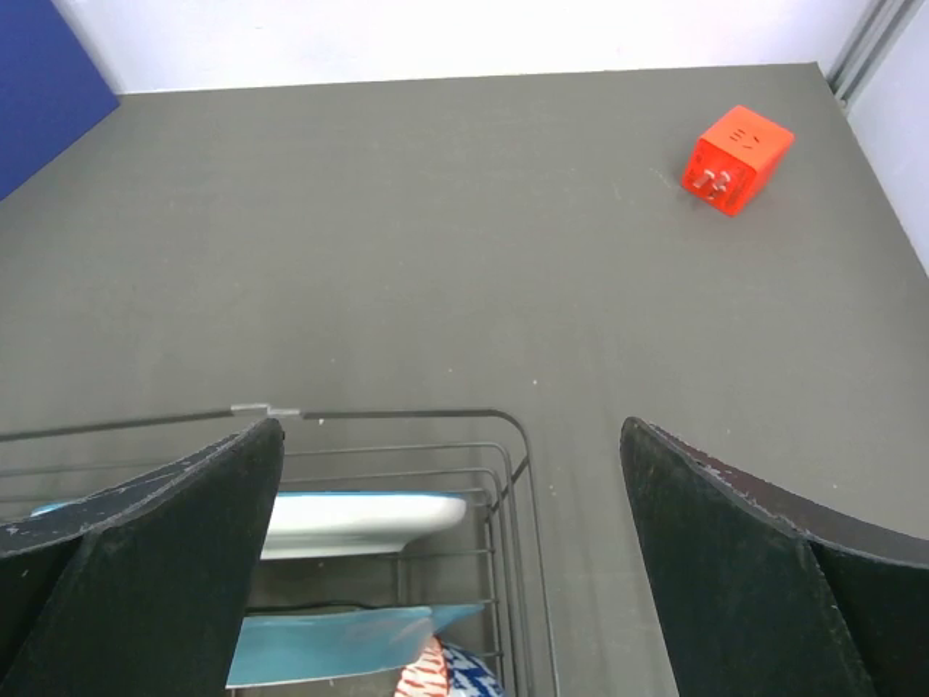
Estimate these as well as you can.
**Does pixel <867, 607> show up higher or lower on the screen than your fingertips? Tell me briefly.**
In the shot, pixel <867, 607> appears lower than the fingertips.

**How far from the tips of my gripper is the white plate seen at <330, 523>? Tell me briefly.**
approx 9.3 cm

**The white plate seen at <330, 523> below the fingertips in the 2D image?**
yes

